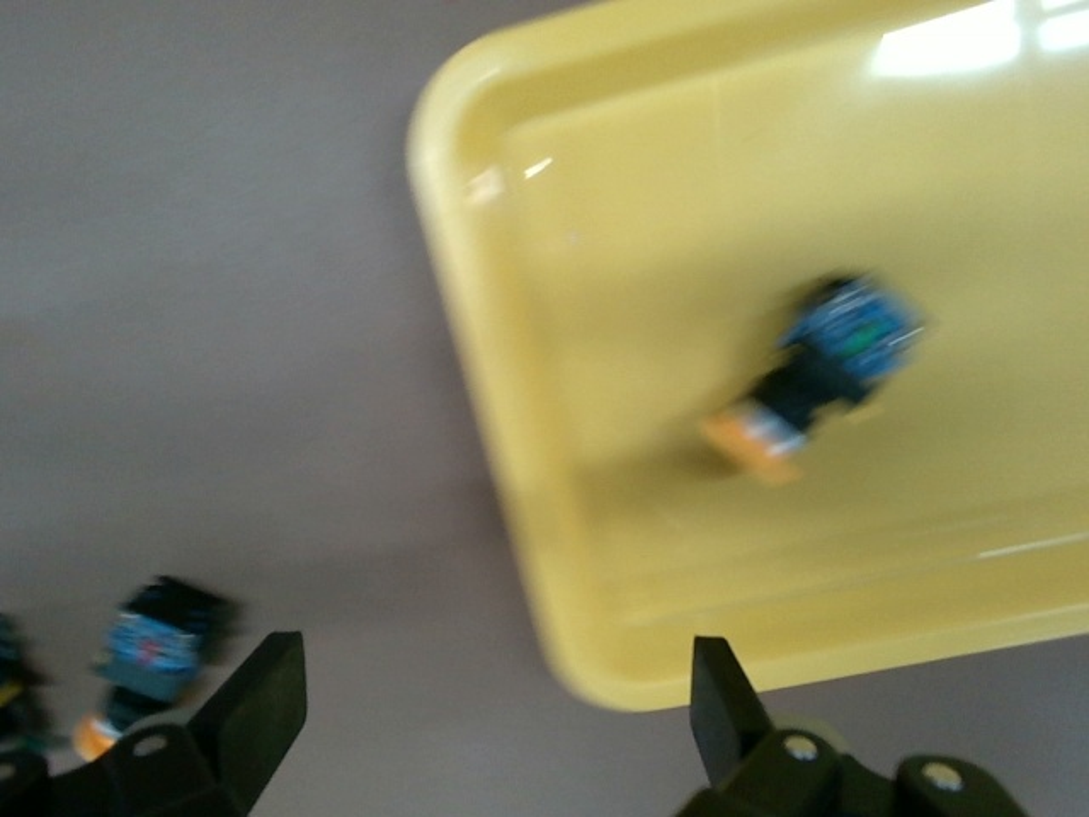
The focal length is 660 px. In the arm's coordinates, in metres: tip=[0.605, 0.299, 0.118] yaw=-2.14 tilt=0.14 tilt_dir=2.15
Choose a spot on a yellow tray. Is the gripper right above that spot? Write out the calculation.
Yellow tray: at (640, 171)
Going straight down, the gripper lands at: (532, 506)
Offset right in the image: about 0.042 m
Offset up in the image: about 0.124 m
Image right, in the arm's axes = (cos(yaw), sin(yaw)) = (cos(-2.14), sin(-2.14)) = (-0.539, -0.842)
Image up, in the arm's axes = (-sin(yaw), cos(yaw)) = (0.842, -0.539)
Move = offset right * image right + offset up * image up = 0.042 * (-0.539, -0.842) + 0.124 * (0.842, -0.539) = (0.082, -0.102) m
Target = tip + move = (0.605, 0.299) + (0.082, -0.102) = (0.687, 0.197) m
Distance to move = sqrt(0.082^2 + (-0.102)^2) = 0.131 m
Lined up (within 0.02 m)? 0.131 >= 0.02, so no
